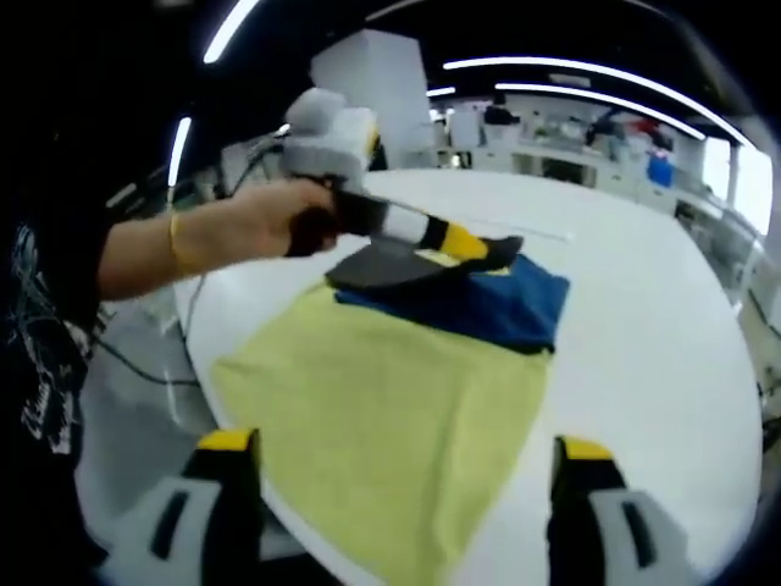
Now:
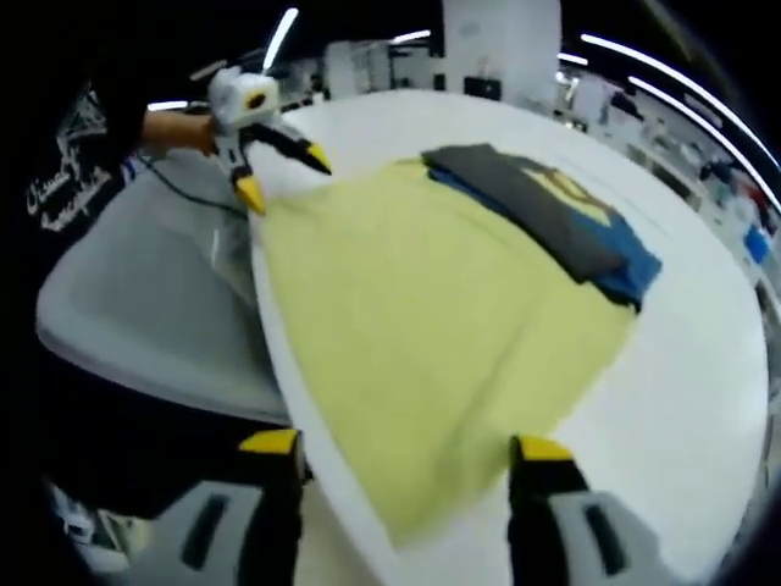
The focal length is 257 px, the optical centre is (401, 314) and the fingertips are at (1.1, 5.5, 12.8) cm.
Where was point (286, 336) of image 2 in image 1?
[267, 478]
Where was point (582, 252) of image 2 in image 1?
[487, 321]
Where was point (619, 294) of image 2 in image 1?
[530, 345]
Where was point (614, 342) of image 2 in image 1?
[535, 393]
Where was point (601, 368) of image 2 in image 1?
[529, 421]
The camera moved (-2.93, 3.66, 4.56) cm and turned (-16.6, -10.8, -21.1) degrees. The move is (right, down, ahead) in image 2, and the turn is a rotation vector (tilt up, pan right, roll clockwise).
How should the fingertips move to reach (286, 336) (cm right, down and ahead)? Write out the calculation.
Same point in image 1: (267, 478)
Lens distortion: too large to triangulate
Depth ~ 17.0 cm
Right of the camera ~ -8.2 cm
Down from the camera ~ 1.5 cm
Offset = (right, down, depth) - fingertips = (-8.2, 1.5, 17.0) - (1.1, 5.5, 12.8) = (-9.3, -4.0, 4.2) cm
Would the fingertips close on that exact spot? no
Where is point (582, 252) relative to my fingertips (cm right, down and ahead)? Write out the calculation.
Same point in image 1: (487, 321)
Lens distortion: too large to triangulate
Depth ~ 19.9 cm
Right of the camera ~ 17.7 cm
Down from the camera ~ -6.1 cm
Offset = (right, down, depth) - fingertips = (17.7, -6.1, 19.9) - (1.1, 5.5, 12.8) = (16.6, -11.6, 7.1) cm
Would the fingertips close on that exact spot? no
